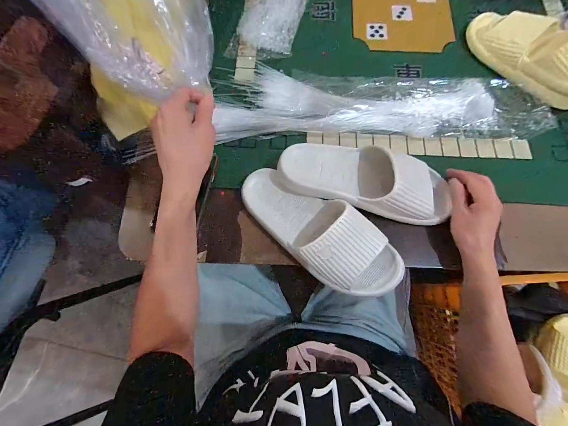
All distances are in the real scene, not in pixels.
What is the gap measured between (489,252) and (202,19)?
57.0 cm

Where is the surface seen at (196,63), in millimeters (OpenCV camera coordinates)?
(-142, -244, 395)

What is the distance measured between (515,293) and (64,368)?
1.45 m

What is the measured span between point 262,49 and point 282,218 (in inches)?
14.53

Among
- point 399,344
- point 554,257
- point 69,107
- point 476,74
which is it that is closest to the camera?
point 69,107

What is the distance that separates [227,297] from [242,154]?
10.98 inches

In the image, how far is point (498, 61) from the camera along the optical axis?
18.31 inches

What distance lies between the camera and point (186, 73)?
0.39 meters

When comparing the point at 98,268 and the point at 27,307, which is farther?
the point at 98,268

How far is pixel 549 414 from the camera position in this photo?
507 millimetres

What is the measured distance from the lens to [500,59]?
1.517 feet

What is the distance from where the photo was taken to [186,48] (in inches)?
14.97

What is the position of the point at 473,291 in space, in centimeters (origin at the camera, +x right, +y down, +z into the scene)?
(27.9, 11.6, 35.6)

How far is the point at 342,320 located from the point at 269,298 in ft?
0.49

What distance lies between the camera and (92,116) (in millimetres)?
378

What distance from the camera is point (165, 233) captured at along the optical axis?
264 millimetres

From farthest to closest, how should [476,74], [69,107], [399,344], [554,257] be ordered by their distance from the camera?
[554,257], [476,74], [399,344], [69,107]

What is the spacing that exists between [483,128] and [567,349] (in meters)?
0.51

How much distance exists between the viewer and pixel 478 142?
1.441 feet

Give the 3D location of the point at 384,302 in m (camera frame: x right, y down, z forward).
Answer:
(0.183, 0.164, 0.442)

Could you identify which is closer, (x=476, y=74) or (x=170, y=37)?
(x=170, y=37)

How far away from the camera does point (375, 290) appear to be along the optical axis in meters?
0.35

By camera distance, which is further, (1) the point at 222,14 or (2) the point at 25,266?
(1) the point at 222,14
